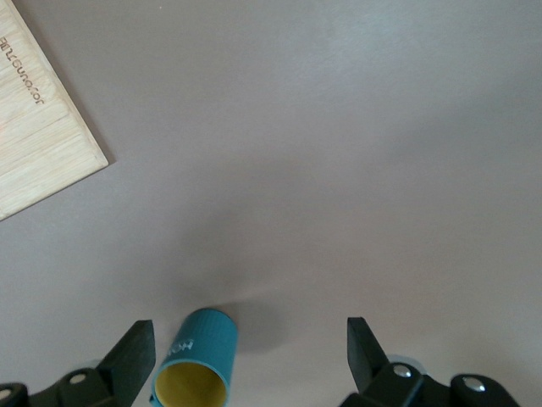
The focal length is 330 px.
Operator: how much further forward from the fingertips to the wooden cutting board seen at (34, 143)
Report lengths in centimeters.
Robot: approx. 21.7 centimeters
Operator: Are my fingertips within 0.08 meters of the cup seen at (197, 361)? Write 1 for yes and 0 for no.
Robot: 0
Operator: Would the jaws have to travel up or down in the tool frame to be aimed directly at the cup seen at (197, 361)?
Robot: down
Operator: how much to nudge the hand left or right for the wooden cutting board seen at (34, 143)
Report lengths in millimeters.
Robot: 255 millimeters left
